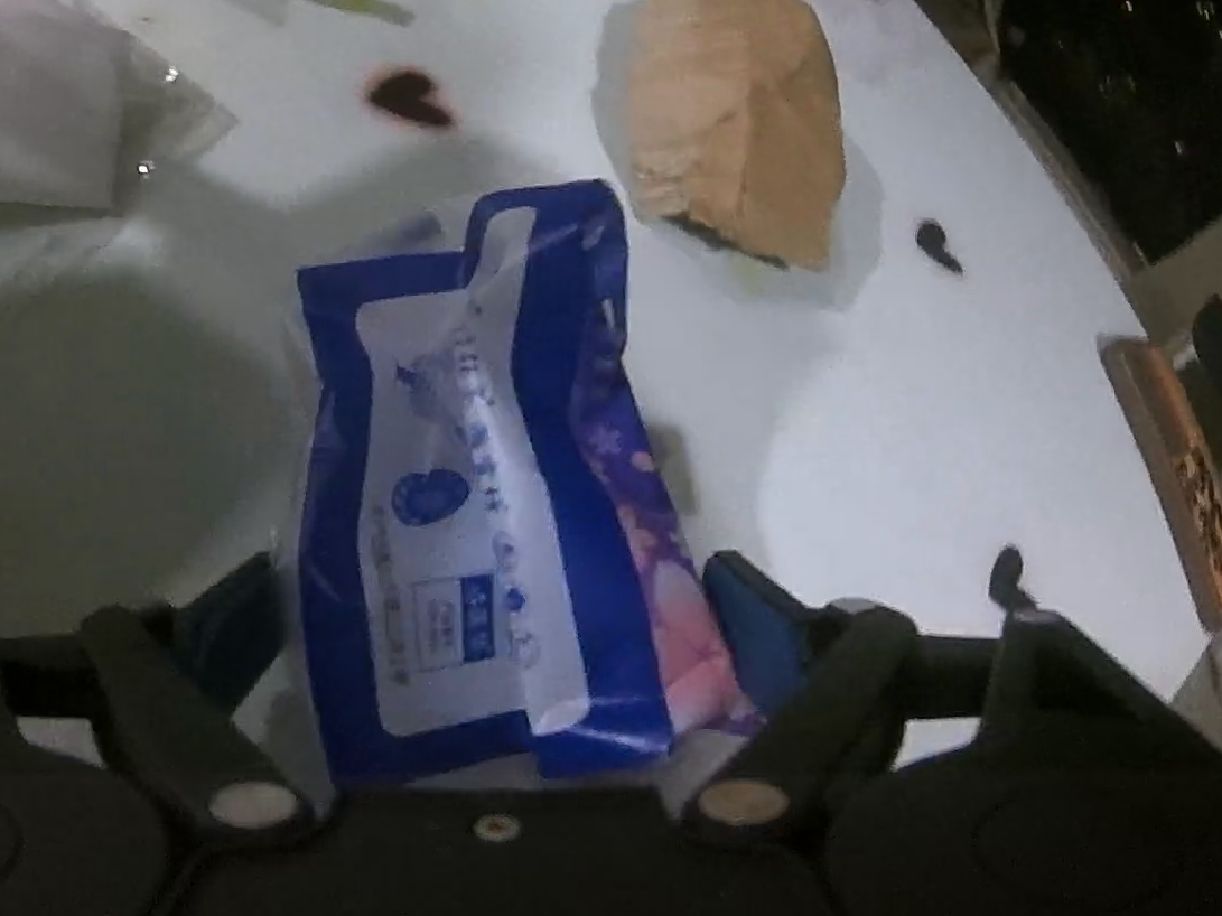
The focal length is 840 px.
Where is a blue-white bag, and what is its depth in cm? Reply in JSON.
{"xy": [496, 590], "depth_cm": 12.2}
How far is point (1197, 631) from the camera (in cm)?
28.6
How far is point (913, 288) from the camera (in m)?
0.313
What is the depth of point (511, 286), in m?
0.140
